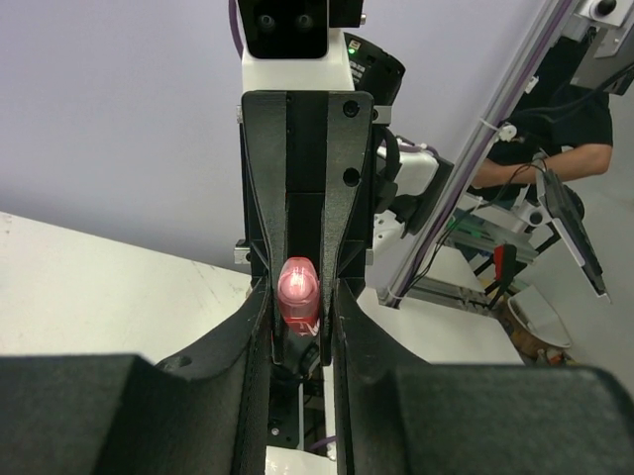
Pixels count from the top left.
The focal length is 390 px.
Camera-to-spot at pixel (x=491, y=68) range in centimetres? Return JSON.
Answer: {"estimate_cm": 63.3}
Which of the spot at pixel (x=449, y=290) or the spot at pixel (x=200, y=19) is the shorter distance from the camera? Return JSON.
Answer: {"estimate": "spot at pixel (x=200, y=19)"}
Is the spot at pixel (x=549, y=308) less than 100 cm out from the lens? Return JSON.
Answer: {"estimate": false}
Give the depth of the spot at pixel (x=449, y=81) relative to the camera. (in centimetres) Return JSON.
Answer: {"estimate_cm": 64.2}
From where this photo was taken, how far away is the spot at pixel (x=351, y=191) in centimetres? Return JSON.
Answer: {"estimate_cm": 17.2}
